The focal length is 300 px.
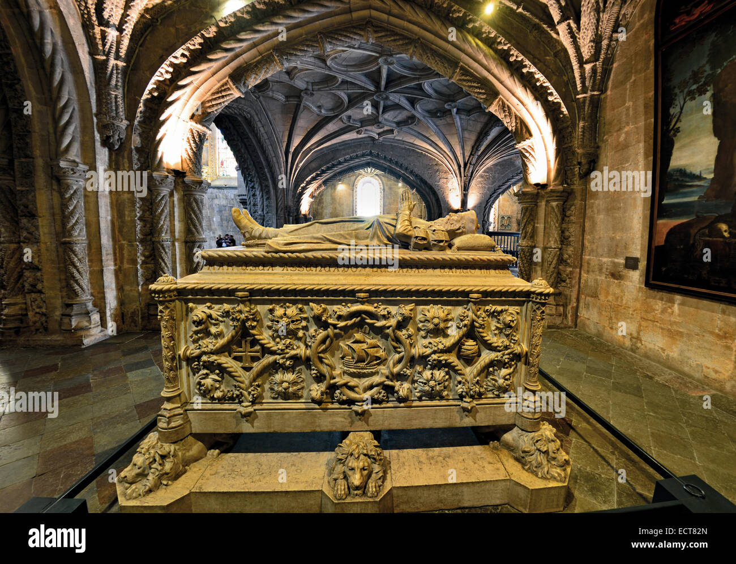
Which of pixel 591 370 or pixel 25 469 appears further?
pixel 591 370

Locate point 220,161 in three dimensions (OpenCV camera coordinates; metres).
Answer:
(-8.63, -7.07, 17.56)

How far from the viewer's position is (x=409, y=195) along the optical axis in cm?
257

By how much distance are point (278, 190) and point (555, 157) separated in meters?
9.48

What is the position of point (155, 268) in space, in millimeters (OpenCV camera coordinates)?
(-3539, -221, 4996)

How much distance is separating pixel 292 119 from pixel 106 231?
8.32 metres

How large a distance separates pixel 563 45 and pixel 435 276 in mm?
5291

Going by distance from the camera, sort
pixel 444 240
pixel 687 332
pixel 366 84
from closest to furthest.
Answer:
pixel 444 240, pixel 687 332, pixel 366 84

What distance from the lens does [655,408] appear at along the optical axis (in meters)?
2.82

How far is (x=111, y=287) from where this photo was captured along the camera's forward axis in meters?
4.67

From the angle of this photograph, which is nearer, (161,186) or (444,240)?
(444,240)

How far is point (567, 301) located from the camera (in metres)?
5.29

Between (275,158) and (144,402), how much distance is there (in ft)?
34.0

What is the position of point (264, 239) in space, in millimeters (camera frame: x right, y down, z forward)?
(-875, -355, 2529)

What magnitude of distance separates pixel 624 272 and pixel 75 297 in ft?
25.8

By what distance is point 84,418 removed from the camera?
2.50 meters

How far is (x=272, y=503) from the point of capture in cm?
173

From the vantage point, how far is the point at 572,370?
11.8ft

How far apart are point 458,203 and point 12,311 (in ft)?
44.8

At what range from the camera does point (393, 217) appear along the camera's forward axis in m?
2.57

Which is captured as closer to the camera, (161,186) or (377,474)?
(377,474)

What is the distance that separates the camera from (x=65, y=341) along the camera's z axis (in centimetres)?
412

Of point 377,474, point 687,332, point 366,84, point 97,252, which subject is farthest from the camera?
point 366,84
